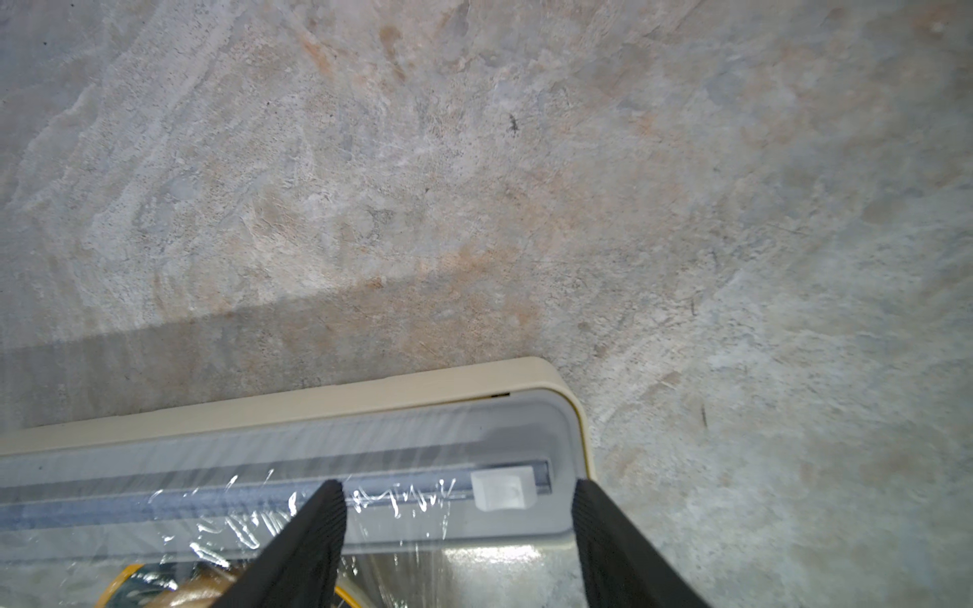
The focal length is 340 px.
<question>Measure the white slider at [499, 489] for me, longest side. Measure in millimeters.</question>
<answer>21</answer>
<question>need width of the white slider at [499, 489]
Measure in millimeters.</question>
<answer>13</answer>
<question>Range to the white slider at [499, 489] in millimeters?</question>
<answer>114</answer>
